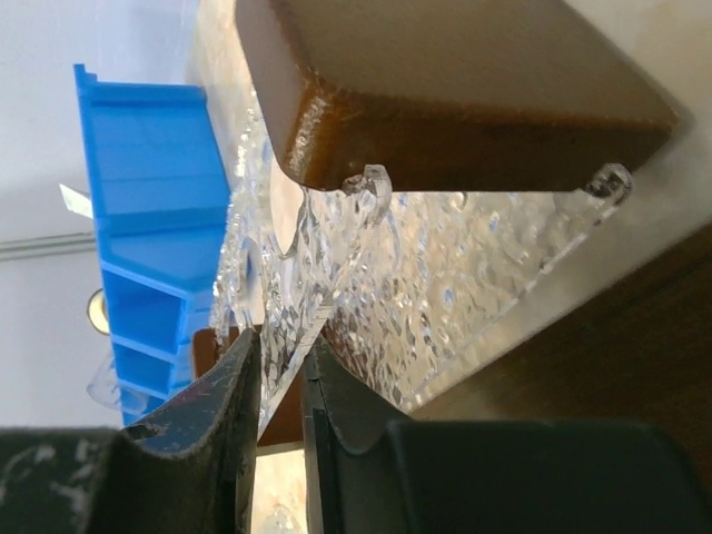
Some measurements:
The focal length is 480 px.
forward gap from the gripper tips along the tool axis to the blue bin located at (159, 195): 21.4cm
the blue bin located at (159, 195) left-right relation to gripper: Left
